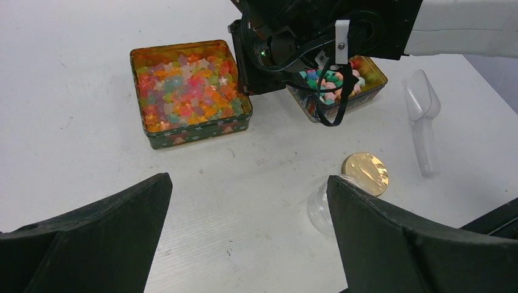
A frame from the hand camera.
tool tip to the gold lid along axis:
19.1 centimeters
the square green-walled tin at (146, 57) lateral offset:
19.4 centimeters left
L/R offset to the gold lid:
19.2 centimeters right
